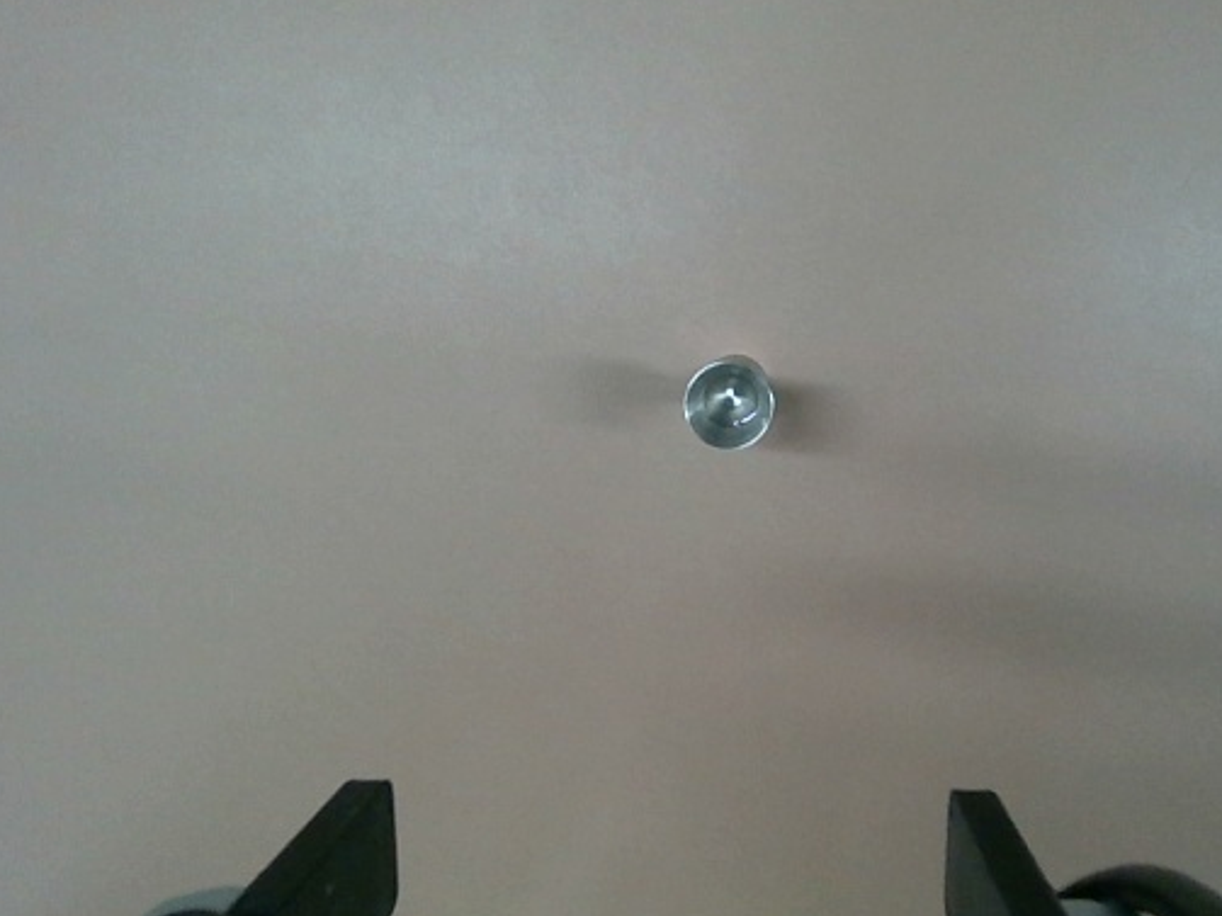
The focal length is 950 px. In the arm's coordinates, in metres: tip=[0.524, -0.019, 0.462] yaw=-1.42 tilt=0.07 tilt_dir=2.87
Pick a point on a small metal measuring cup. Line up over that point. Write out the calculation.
Small metal measuring cup: at (730, 404)
Spot straight below the gripper: (737, 465)
Offset right in the image: about -0.003 m
Offset up in the image: about 0.044 m
Image right, in the arm's axes = (cos(yaw), sin(yaw)) = (cos(-1.42), sin(-1.42)) = (0.150, -0.989)
Image up, in the arm's axes = (-sin(yaw), cos(yaw)) = (0.989, 0.150)
Move = offset right * image right + offset up * image up = -0.003 * (0.150, -0.989) + 0.044 * (0.989, 0.150) = (0.043, 0.010) m
Target = tip + move = (0.524, -0.019) + (0.043, 0.010) = (0.567, -0.009) m
Distance to move = sqrt(0.043^2 + 0.010^2) = 0.044 m
Already lined up (within 0.02 m)? 0.044 >= 0.02, so no
